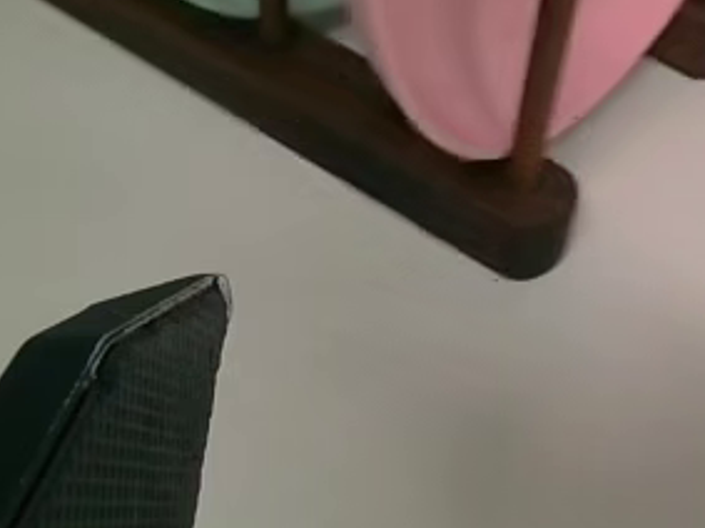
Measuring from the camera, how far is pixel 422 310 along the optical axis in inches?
8.67

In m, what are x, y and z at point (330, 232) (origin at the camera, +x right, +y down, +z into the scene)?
(-0.005, -0.008, 0.237)

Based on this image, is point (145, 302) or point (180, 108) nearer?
point (145, 302)

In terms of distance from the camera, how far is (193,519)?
0.310 feet

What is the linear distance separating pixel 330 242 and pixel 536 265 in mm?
49

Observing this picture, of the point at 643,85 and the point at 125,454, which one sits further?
the point at 643,85

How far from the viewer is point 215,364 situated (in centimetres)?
10.1

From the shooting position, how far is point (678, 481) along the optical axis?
0.606 feet

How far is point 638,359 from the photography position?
206 mm

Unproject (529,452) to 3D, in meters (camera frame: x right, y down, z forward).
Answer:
(0.035, 0.037, 0.193)

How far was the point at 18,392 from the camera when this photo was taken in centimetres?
7.4

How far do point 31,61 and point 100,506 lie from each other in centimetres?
23.2

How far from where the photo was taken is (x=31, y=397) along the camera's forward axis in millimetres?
73

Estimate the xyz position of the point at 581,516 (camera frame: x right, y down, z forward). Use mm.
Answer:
(43, 48, 183)

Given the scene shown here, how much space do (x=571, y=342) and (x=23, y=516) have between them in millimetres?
162

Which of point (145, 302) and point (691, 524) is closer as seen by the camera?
point (145, 302)

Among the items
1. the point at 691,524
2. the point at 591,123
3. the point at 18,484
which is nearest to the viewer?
the point at 18,484

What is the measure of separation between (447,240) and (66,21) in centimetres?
13.6

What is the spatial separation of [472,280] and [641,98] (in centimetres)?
7.9

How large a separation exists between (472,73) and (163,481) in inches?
5.53

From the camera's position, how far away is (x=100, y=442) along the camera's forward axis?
0.243 feet

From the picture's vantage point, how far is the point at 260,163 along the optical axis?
254 mm

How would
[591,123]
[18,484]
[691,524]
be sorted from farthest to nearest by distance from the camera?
[591,123] > [691,524] > [18,484]
